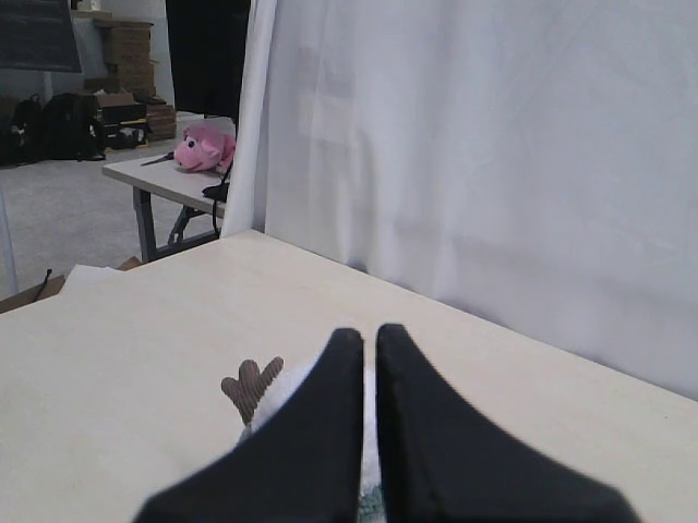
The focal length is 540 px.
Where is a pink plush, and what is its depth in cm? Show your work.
Pixel: (207, 149)
Edge pixels: (196, 170), (216, 129)
Size in pixels = sqrt((216 - 196)**2 + (170 - 129)**2) = 46 px
Physical size ~ 10.9 cm
Distance = focal length * physical size / size in pixels = 540 * 10.9 / 46 = 128.0 cm
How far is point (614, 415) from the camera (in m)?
0.643
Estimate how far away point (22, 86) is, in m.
3.301
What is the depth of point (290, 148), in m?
0.923
